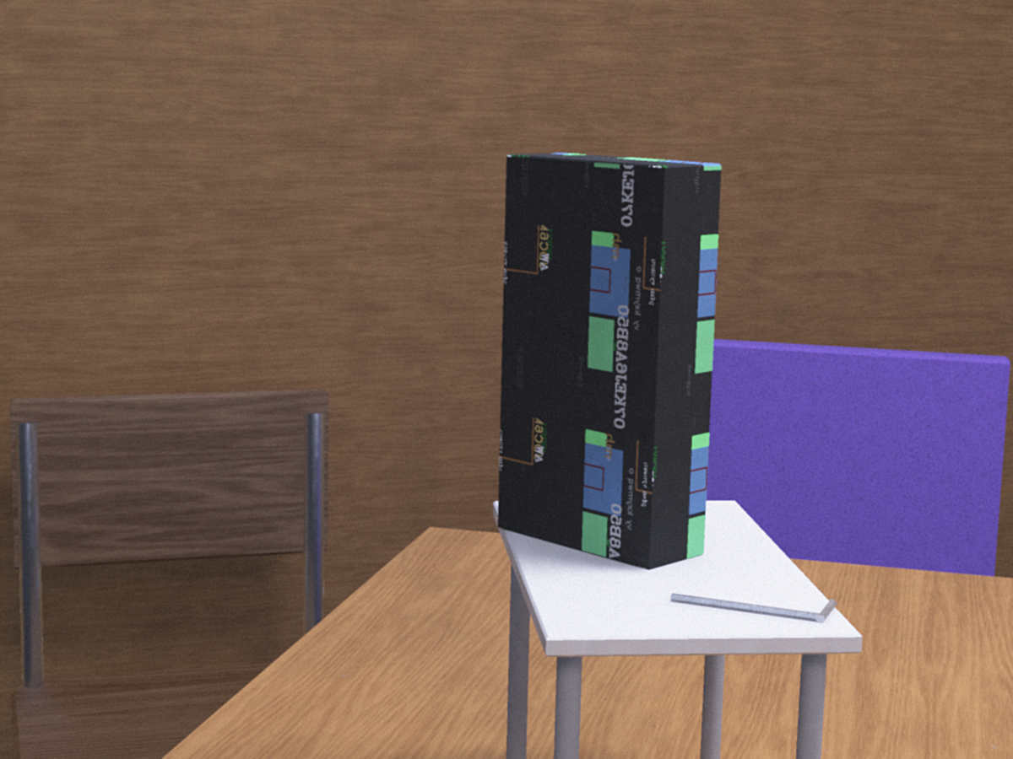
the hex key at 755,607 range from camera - 27.2 in
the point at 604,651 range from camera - 26.0 in
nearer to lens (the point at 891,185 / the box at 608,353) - the box at 608,353
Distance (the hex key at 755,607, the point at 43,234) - 78.2 in
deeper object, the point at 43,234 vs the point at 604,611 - the point at 43,234
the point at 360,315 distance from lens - 104.8 in
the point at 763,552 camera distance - 30.7 in
